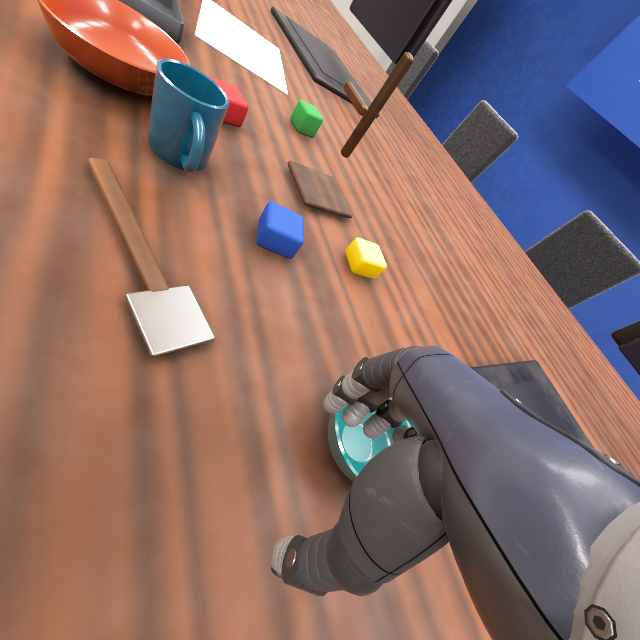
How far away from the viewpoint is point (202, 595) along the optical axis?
0.18m

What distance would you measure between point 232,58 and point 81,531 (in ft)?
2.58

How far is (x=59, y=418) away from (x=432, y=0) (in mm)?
1208

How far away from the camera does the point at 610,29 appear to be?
2.62 metres

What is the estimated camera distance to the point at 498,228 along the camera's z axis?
1168 millimetres

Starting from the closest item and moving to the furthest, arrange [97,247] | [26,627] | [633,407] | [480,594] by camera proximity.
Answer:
[480,594]
[26,627]
[97,247]
[633,407]

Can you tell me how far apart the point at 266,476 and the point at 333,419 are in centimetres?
6.7

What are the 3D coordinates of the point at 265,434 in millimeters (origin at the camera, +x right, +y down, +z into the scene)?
(-44, 93, 246)

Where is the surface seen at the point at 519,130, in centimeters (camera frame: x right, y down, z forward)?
(208.6, -198.1, 316.7)

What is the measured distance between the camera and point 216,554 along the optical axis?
0.19 metres

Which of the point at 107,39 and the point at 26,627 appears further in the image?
the point at 107,39

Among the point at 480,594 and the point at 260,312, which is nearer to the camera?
the point at 480,594

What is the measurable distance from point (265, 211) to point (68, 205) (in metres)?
0.18

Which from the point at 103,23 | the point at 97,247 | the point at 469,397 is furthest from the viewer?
the point at 103,23

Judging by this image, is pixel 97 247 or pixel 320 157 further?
pixel 320 157

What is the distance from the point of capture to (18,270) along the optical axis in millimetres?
212

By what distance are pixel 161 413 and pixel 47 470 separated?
63 millimetres

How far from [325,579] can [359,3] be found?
1.47m

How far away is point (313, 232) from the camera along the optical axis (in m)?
0.44

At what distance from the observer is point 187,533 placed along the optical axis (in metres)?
0.19

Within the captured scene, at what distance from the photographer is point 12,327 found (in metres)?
0.19

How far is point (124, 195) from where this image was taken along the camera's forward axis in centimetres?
28.4

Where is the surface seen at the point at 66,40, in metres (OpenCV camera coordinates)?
(-0.264, -0.291, 0.315)
